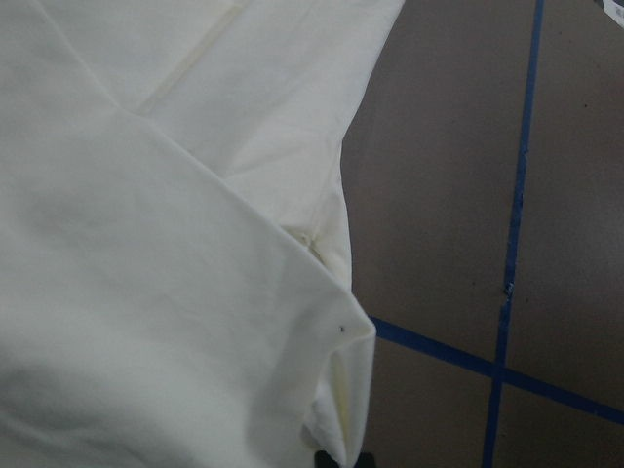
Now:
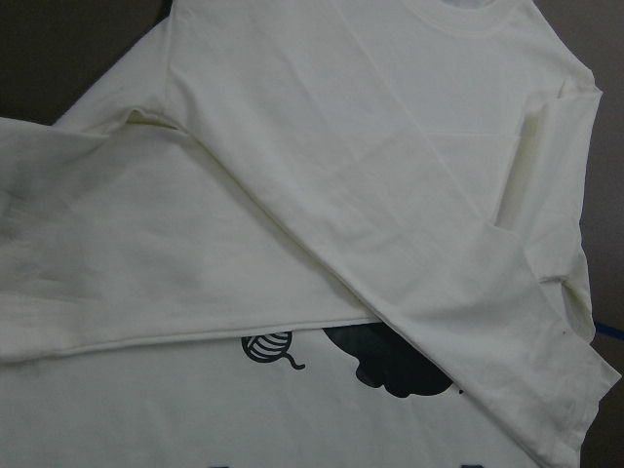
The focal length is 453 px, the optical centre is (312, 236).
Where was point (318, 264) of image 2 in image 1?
out of view
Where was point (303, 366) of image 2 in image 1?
out of view
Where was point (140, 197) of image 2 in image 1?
out of view
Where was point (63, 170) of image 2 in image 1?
out of view
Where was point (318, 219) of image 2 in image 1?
out of view
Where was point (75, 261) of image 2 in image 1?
out of view
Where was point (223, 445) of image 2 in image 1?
out of view
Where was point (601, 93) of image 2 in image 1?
out of view
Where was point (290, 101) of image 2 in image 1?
out of view
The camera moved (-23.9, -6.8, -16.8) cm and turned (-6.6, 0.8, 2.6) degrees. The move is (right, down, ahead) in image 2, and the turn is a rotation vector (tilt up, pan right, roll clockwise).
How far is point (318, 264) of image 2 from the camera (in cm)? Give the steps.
Same point in image 1: out of view, so can't triangulate
Depth ≈ 30.0 cm
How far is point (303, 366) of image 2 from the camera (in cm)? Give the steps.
Same point in image 1: out of view, so can't triangulate
Depth ≈ 28.6 cm
